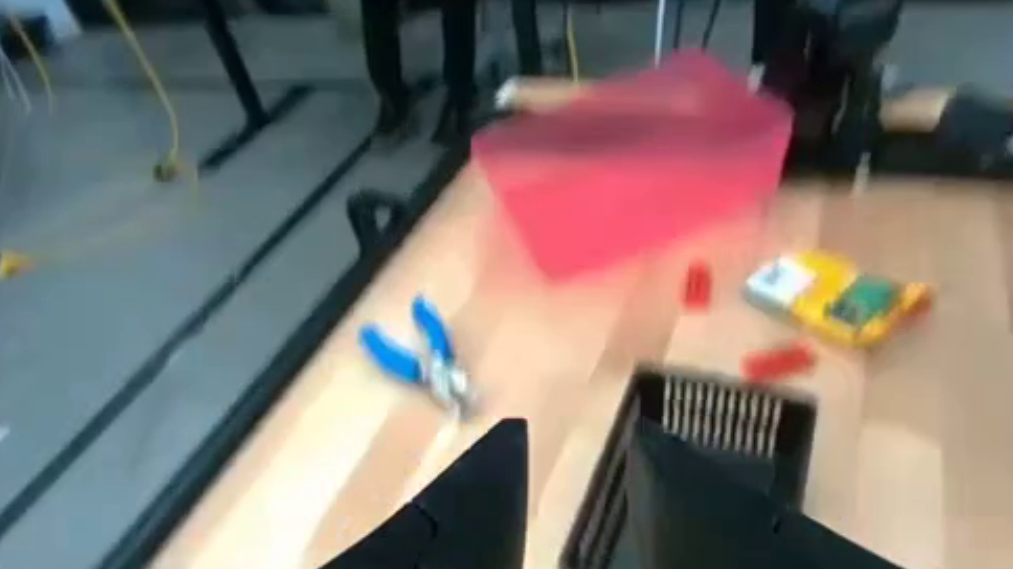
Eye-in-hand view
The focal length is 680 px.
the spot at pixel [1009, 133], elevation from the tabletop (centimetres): 17
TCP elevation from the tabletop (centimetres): 30
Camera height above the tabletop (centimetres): 39
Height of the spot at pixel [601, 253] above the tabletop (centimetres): 2
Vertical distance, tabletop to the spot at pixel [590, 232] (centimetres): 4
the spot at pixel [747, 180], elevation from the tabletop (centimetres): 3
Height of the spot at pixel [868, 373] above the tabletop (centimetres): 0
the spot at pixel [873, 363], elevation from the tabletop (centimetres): 0
